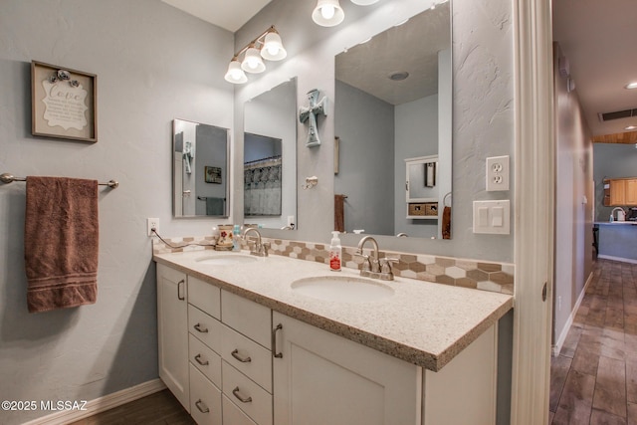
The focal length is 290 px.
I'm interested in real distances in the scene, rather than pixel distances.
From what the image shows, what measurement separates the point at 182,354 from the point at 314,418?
1040 mm

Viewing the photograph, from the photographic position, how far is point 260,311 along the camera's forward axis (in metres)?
0.99

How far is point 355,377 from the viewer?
0.70 m

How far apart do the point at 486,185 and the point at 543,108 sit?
29 cm

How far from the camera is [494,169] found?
100 centimetres

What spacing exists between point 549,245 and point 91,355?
89.6 inches

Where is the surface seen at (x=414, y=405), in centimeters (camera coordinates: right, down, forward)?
(19, 39, 59)

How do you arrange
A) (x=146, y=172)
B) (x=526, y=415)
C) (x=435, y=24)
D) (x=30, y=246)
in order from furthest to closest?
(x=146, y=172), (x=30, y=246), (x=435, y=24), (x=526, y=415)

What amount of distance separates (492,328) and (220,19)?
7.98 feet

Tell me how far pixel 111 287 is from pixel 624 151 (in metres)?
11.3

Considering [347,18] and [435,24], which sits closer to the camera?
[435,24]

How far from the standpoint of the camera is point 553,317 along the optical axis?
208cm

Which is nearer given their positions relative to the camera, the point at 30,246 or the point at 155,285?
the point at 30,246

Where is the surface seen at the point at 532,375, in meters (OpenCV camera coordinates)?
(0.68, 0.52, 0.93)

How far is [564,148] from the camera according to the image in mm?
2525

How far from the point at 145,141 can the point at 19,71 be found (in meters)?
0.61

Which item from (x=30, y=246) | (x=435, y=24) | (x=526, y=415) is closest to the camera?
(x=526, y=415)

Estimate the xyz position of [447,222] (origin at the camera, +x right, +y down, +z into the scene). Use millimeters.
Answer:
(495, 38, 1123)

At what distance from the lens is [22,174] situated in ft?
4.75

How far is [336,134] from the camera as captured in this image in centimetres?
154

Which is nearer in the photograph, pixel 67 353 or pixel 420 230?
pixel 420 230

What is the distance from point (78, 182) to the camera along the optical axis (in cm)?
153

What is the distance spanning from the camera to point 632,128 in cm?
506
